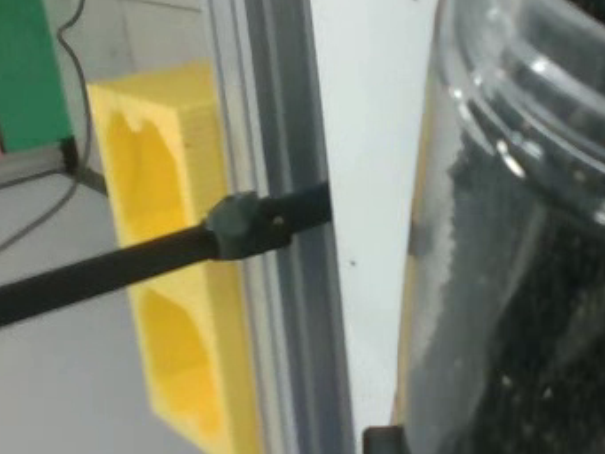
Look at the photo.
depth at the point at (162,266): 59.4 centimeters
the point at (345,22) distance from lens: 52.5 centimeters
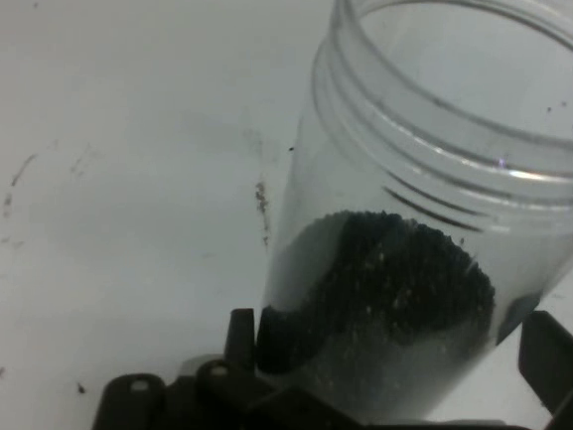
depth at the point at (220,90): 35.2 centimeters
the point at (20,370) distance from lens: 23.8 centimeters
